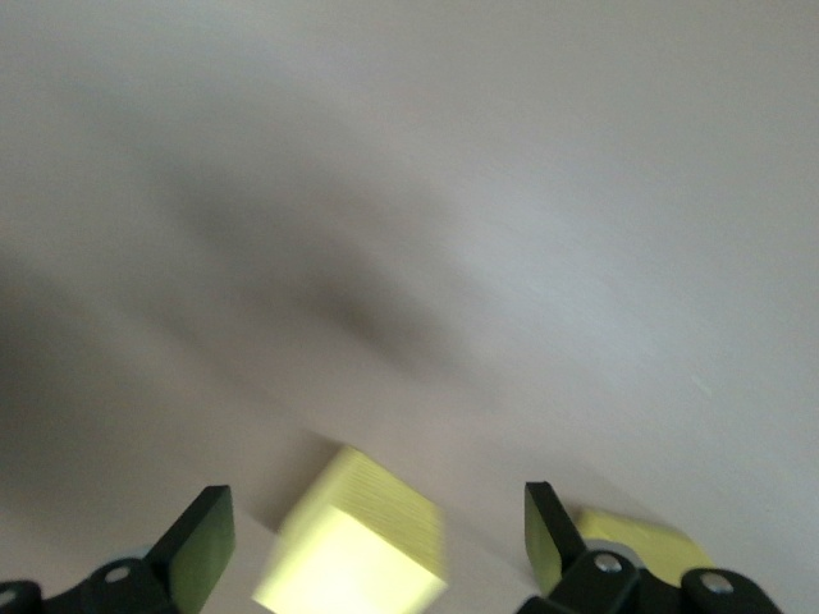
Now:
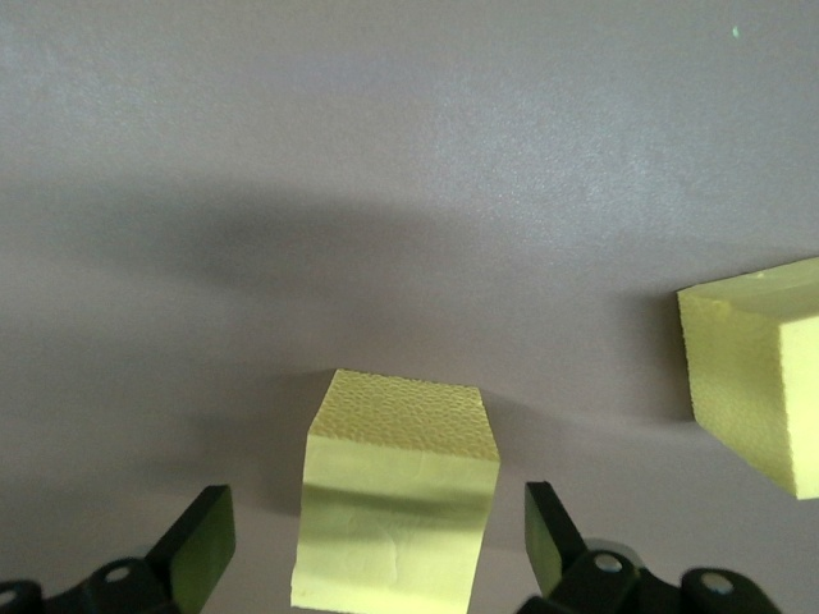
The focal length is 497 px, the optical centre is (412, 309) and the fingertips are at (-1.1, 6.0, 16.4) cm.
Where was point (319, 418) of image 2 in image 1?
[338, 491]
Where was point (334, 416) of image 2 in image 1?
[346, 492]
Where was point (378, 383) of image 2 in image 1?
[377, 473]
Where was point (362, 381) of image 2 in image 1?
[368, 468]
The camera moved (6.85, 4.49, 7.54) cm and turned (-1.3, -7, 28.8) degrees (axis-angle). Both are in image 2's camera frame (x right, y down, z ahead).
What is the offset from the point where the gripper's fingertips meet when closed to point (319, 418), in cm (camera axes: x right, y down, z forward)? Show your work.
In image 1: (338, 491)
Lens distortion: small
With the camera's turn undone = (338, 491) rotated by (1.3, 7, -28.8) degrees = (490, 477)
Parallax in x = 490 − 319 = 171 px
Pixels from centre = 490 − 412 = 78 px
Depth = (focal length × move right − pixels from centre × move ahead) ÷ parallax = (497 × 6.85 − 78 × 7.54) ÷ 171 = (3404.45 − 588.12) ÷ 171 = 2816.33 ÷ 171 = 16.5 cm
Right of the camera = (x − centre x) × depth ÷ focal length = (319 − 412) × 16.5 ÷ 497 = -3.1 cm
Down from the camera = (y − centre y) × depth ÷ focal length = (418 − 309) × 16.5 ÷ 497 = 3.6 cm
From the fingertips = (right, down, depth) − fingertips = (-3.1, 3.6, 16.5) − (-1.1, 6.0, 16.4) = (-2.0, -2.4, 0.1) cm
Between the fingers? no
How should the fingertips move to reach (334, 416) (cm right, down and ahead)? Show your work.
In image 1: (346, 492)
Lens distortion: small
With the camera's turn undone = (346, 492) rotated by (1.3, 7, -28.8) degrees = (498, 474)
Parallax in x = 498 − 334 = 164 px
Pixels from centre = 498 − 412 = 86 px
Depth = (focal length × move right − pixels from centre × move ahead) ÷ parallax = (497 × 6.85 − 86 × 7.54) ÷ 164 = (3404.45 − 648.44) ÷ 164 = 2756.01 ÷ 164 = 16.8 cm
Right of the camera = (x − centre x) × depth ÷ focal length = (334 − 412) × 16.8 ÷ 497 = -2.6 cm
Down from the camera = (y − centre y) × depth ÷ focal length = (416 − 309) × 16.8 ÷ 497 = 3.6 cm
From the fingertips = (right, down, depth) − fingertips = (-2.6, 3.6, 16.8) − (-1.1, 6.0, 16.4) = (-1.5, -2.4, 0.4) cm
Between the fingers? no
